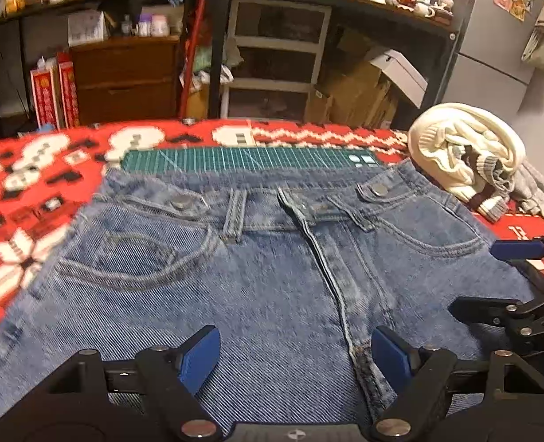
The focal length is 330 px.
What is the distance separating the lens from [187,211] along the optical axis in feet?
0.83

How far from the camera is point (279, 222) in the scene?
0.25m

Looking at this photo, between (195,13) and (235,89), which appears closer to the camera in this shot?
(195,13)

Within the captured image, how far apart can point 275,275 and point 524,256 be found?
0.23 m

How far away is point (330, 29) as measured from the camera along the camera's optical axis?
1366 millimetres

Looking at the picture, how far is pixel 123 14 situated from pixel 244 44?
1.944ft

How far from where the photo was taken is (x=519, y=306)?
0.526ft

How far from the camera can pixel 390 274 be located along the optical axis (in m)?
0.22

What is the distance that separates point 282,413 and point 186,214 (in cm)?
16.2

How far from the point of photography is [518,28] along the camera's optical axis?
98.5 cm

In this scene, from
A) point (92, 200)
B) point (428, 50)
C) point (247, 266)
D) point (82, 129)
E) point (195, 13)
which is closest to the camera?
point (247, 266)

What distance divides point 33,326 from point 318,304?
0.18 metres

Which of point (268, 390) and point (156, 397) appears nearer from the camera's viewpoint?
point (156, 397)

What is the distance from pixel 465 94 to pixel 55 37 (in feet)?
6.74

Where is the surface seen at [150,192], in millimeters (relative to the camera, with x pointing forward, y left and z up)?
(264, 101, 25)

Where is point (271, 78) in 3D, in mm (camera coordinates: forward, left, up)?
(1507, 14, 698)

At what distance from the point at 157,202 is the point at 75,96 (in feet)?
4.72

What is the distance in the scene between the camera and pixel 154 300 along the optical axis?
187 millimetres

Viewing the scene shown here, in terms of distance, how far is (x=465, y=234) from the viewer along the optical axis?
0.929 ft

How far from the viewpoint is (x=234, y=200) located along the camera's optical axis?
259 millimetres

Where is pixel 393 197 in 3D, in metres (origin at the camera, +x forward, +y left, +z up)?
(0.307, -0.118, 0.025)

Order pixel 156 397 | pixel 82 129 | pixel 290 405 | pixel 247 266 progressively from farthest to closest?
pixel 82 129, pixel 247 266, pixel 290 405, pixel 156 397
